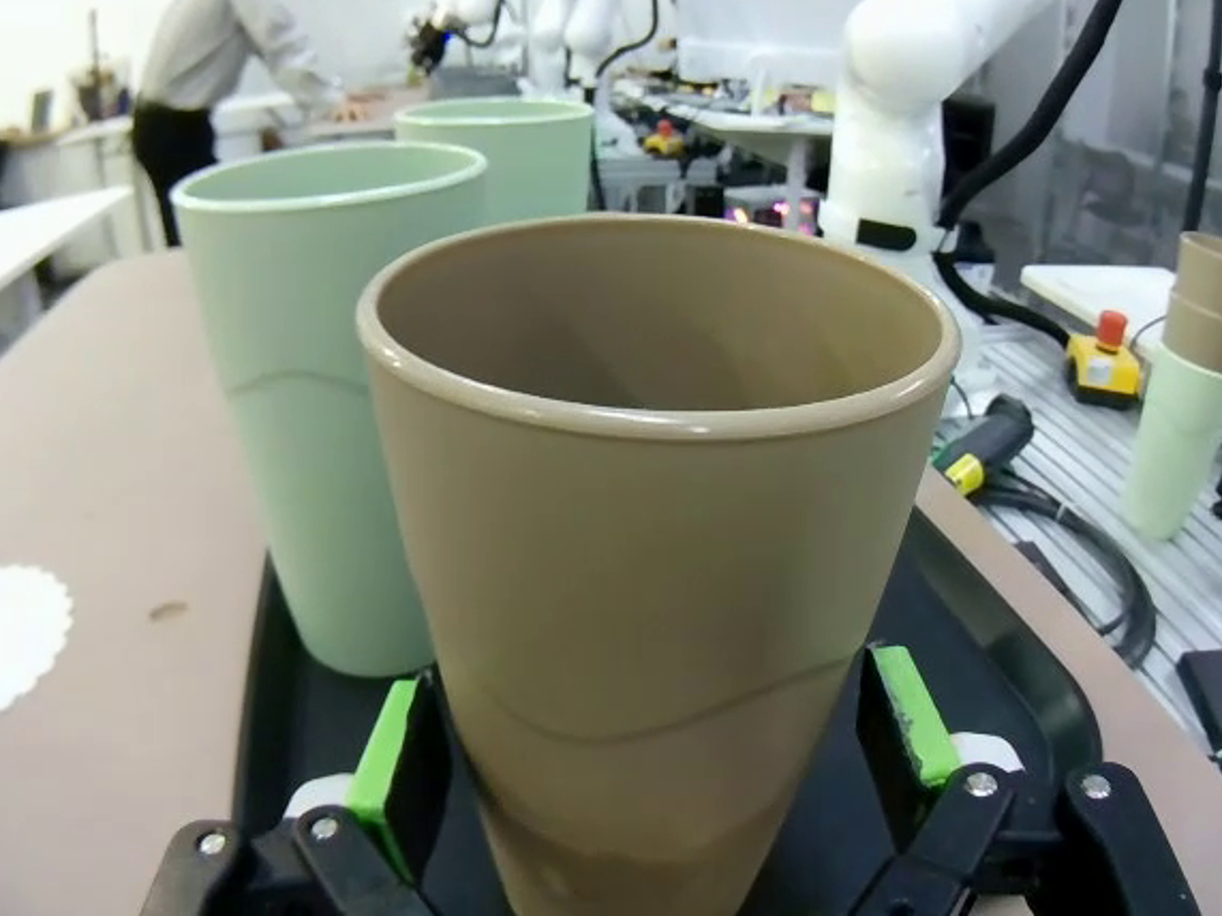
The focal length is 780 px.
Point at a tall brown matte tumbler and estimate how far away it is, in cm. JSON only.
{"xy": [658, 424], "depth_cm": 7.4}
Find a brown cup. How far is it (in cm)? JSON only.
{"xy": [1214, 343], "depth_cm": 45.3}
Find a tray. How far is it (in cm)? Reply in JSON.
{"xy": [996, 681], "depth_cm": 24.0}
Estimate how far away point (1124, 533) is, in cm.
55.0
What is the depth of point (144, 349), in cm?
49.3
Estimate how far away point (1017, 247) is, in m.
3.25
